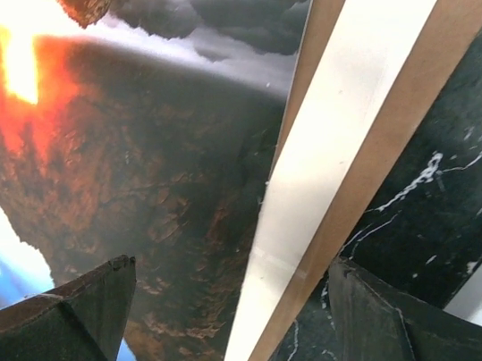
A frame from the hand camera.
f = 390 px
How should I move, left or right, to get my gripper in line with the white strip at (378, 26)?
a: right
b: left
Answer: a
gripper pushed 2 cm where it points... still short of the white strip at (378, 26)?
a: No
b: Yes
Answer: b
